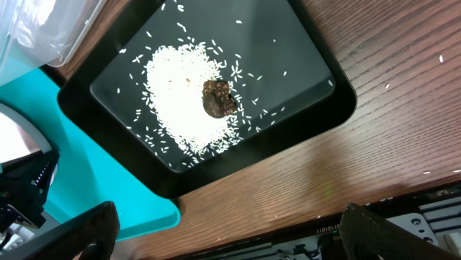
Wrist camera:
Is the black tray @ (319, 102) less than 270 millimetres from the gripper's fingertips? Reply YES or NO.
YES
